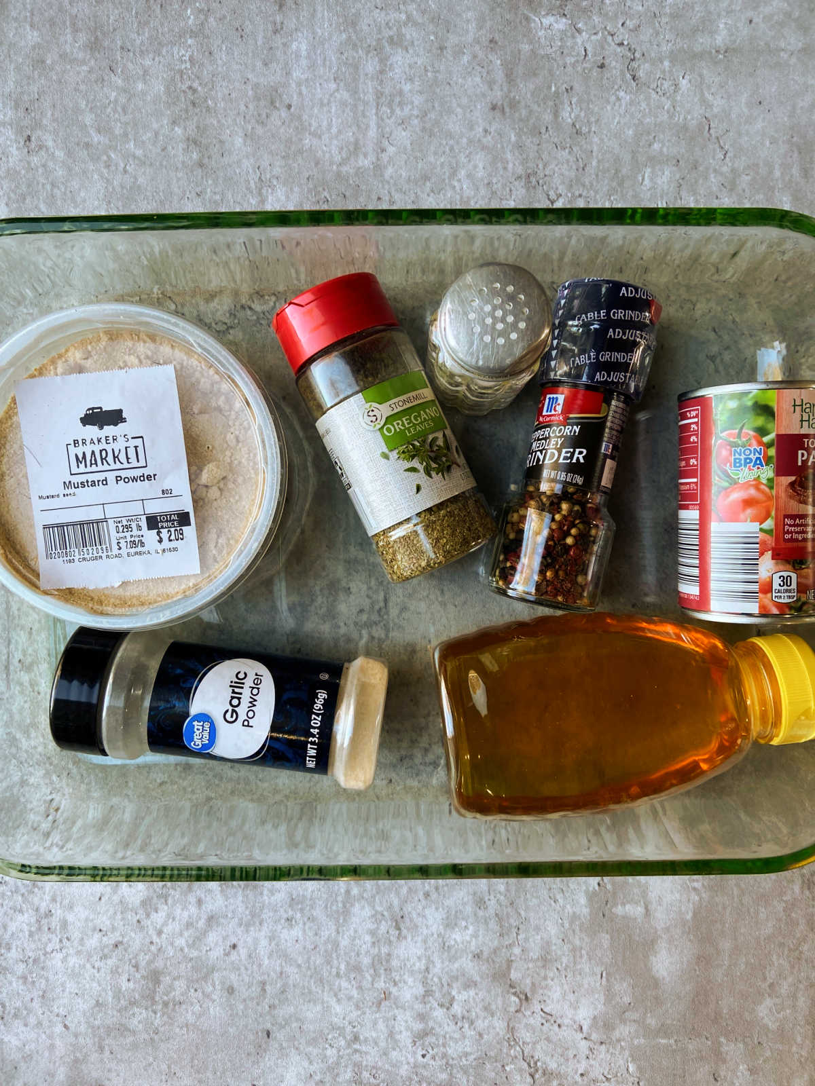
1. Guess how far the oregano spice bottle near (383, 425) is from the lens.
Its depth is about 31 centimeters.
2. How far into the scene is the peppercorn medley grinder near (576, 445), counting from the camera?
33 centimeters or so.
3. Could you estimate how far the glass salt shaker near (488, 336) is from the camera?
It's about 29 centimeters away.
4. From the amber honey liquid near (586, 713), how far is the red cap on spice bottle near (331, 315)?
About 17 centimeters, straight-line.
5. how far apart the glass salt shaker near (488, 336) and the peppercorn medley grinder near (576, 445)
Around 6 centimeters.
